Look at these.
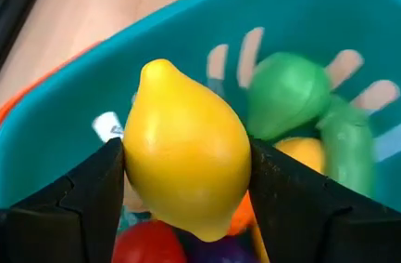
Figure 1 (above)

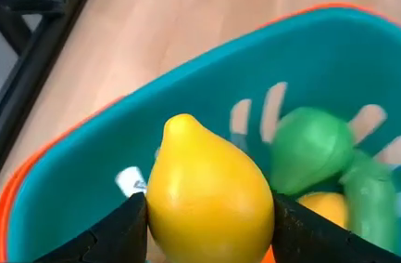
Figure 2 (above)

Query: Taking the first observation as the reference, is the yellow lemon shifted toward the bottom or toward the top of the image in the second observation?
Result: toward the bottom
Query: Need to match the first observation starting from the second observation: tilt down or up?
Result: down
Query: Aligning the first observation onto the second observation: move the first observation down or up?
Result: down
